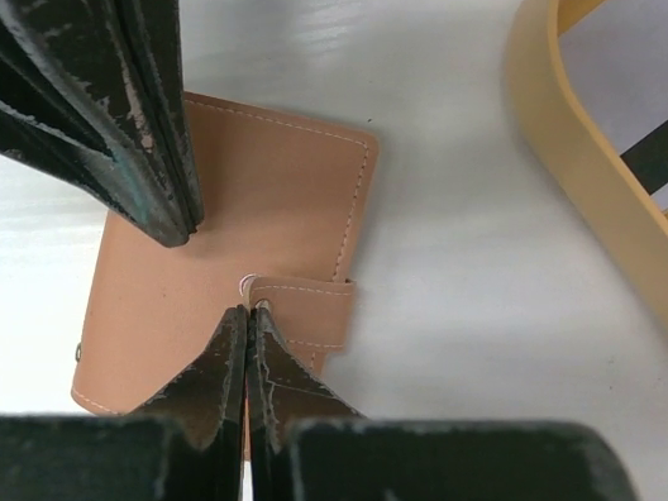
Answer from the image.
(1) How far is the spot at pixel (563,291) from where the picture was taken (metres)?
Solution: 0.180 metres
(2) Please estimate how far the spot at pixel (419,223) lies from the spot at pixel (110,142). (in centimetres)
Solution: 10.3 centimetres
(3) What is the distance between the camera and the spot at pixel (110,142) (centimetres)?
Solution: 10.5 centimetres
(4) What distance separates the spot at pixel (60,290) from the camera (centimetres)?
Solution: 17.8 centimetres
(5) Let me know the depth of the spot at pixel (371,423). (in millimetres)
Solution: 34 millimetres
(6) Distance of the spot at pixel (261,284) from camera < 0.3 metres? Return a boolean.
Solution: True
